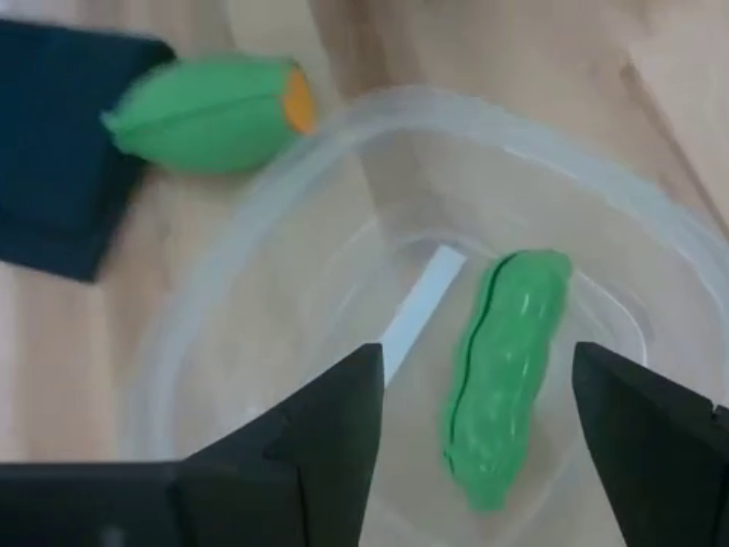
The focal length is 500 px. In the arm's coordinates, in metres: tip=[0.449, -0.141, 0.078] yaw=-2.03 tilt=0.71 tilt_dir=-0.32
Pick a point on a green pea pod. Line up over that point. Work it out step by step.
Green pea pod: pixel (506, 369)
Going straight down, the gripper lands at: (485, 386)
Offset right in the picture ≈ 0.007 m
Offset up in the picture ≈ 0.006 m
Picture right, in the arm's axes = (cos(yaw), sin(yaw)) = (cos(-2.03), sin(-2.03)) = (-0.443, -0.896)
Picture up, in the arm's axes = (-sin(yaw), cos(yaw)) = (0.896, -0.443)
Move = offset right * picture right + offset up * picture up = 0.007 * (-0.443, -0.896) + 0.006 * (0.896, -0.443) = (0.002, -0.009) m
Target = tip + move = (0.449, -0.141) + (0.002, -0.009) = (0.451, -0.150) m
Distance to move = sqrt(0.002^2 + (-0.009)^2) = 0.009 m
Lined up already (within 0.02 m)? 0.009 < 0.02, so yes
